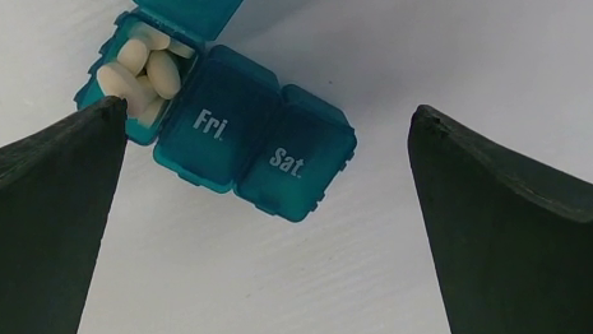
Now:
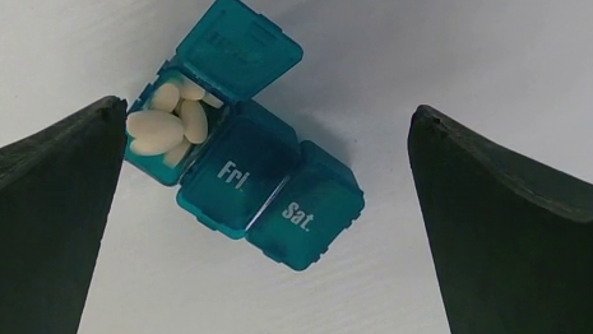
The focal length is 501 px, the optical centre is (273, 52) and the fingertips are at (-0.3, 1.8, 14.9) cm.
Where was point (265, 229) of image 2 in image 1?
[253, 181]
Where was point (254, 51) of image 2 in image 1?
out of view
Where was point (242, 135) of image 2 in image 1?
[215, 81]
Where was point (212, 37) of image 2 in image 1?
out of view
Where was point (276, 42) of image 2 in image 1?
out of view
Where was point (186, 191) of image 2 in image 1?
[163, 147]
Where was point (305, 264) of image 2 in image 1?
[302, 214]
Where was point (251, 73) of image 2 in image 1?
[211, 6]
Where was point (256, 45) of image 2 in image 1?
out of view
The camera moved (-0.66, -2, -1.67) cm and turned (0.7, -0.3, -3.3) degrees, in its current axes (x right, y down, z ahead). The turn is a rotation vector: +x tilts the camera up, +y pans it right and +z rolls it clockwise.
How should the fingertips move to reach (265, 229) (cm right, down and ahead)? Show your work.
Same point in image 1: (253, 181)
Lens distortion: small
Corrected for the turn = (253, 181) rotated by (-0.7, 0.3, 3.3) degrees = (248, 186)
Parallax in y = 186 − 229 = -43 px
Pixels from centre = 186 − 52 = 134 px
Depth = (focal length × move down − pixels from centre × move ahead) / parallax = (501 × (-2) − 134 × (-1.67)) / (-43) = (-1002 − (-223.78)) / (-43) = -778.22 / (-43) = 18.1 cm
Right of the camera = (x − centre x) × depth / focal length = (265 − 273) × 18.1 / 501 = -0.3 cm
Down from the camera = (y − centre y) × depth / focal length = (229 − 52) × 18.1 / 501 = 6.4 cm
Offset = (right, down, depth) − fingertips = (-0.3, 6.4, 18.1) − (-0.3, 1.8, 14.9) = (0.0, 4.6, 3.2) cm
Would closing now pinch that exact spot? no
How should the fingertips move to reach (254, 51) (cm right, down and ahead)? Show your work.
Same point in image 1: out of view, so can't triangulate
Depth ≈ 14.9 cm
Right of the camera = (x − centre x) × depth / focal length = (254 − 273) × 14.9 / 501 = -0.6 cm
Down from the camera = (y − centre y) × depth / focal length = (51 − 52) × 14.9 / 501 = 0.0 cm
Offset = (right, down, depth) − fingertips = (-0.6, 0.0, 14.9) − (-0.3, 1.8, 14.9) = (-0.3, -1.8, 0.0) cm
Would closing now pinch that exact spot? maybe
